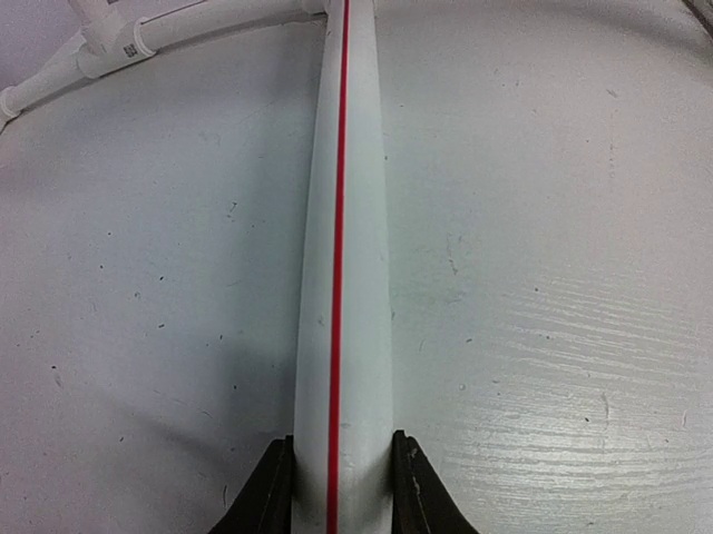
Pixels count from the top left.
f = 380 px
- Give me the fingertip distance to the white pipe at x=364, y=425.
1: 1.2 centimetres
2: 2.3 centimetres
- 1
